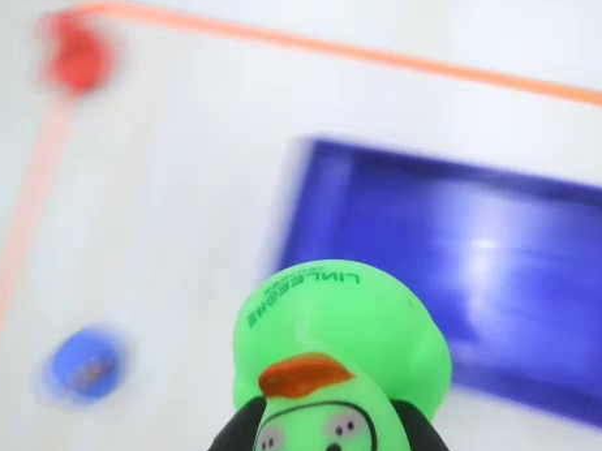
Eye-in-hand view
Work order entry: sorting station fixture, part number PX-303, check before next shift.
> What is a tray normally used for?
A tray is normally used for holding or carrying things.
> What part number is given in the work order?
PX-303
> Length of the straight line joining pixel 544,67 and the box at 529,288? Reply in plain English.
roughly 6.4 inches
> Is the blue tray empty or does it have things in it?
The part of the blue tray that can be seen looks empty.
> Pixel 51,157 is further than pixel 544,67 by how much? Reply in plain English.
Something like 3.4 inches.
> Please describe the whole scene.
A bright green rubbery toy with an orange patch and printed lettering is close to the camera, between dark gripper fingers. Behind it, out of focus, a blue tray rests on a white surface. There are also a red object, a round blue object and orange-red lines on the surface.
